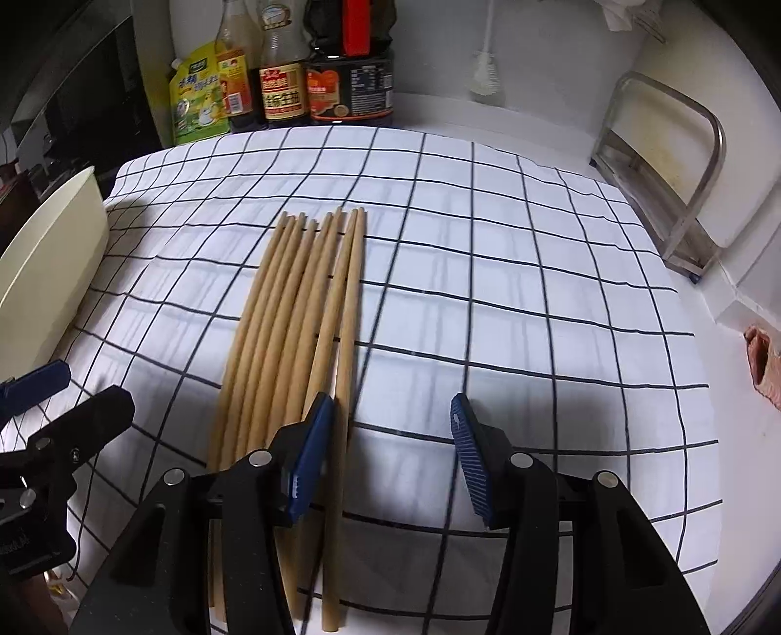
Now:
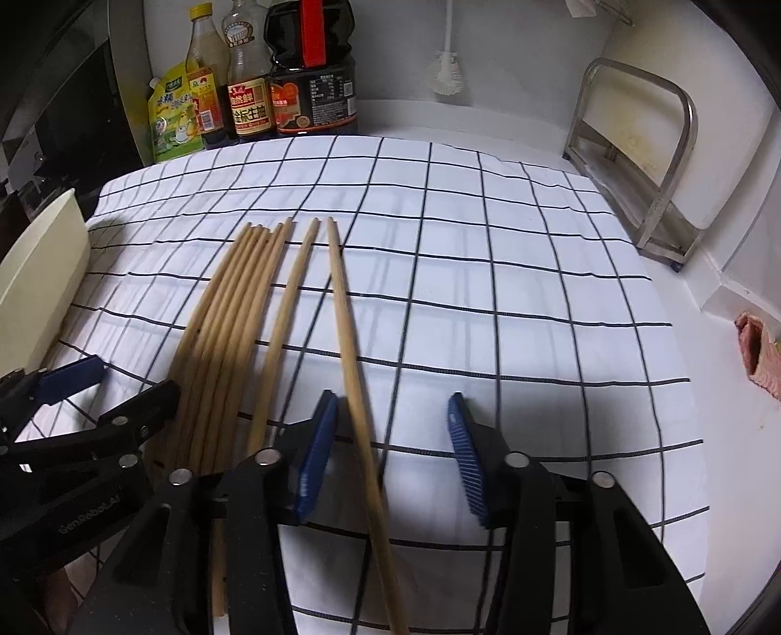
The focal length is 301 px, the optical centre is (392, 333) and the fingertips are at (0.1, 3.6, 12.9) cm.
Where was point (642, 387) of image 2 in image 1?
[669, 390]
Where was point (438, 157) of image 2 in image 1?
[481, 157]
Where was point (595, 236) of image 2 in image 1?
[628, 247]
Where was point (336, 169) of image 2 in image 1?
[380, 162]
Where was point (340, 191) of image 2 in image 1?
[387, 184]
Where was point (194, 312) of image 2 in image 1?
[241, 301]
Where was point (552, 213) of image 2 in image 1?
[589, 222]
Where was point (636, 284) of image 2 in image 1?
[664, 295]
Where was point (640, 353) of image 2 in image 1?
[668, 360]
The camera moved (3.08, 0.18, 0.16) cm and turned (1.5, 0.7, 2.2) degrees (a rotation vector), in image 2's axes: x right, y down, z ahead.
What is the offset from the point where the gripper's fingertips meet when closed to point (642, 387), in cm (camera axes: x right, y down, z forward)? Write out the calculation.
Match in image 1: (669, 390)
Lens distortion: too large to triangulate
Depth ≈ 12.0 cm
Right of the camera ≈ 13.7 cm
Down from the camera ≈ 3.0 cm
Offset = (right, down, depth) - fingertips = (13.7, 3.0, 12.0) - (0.1, 3.6, 12.9) = (13.6, -0.6, -0.9) cm
Between the fingers? no
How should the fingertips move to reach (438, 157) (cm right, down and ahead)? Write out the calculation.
Match in image 1: (481, 157)
Lens distortion: too large to triangulate
Depth ≈ 23.9 cm
Right of the camera ≈ 4.2 cm
Down from the camera ≈ -16.1 cm
Offset = (right, down, depth) - fingertips = (4.2, -16.1, 23.9) - (0.1, 3.6, 12.9) = (4.1, -19.7, 11.0) cm
Between the fingers? no
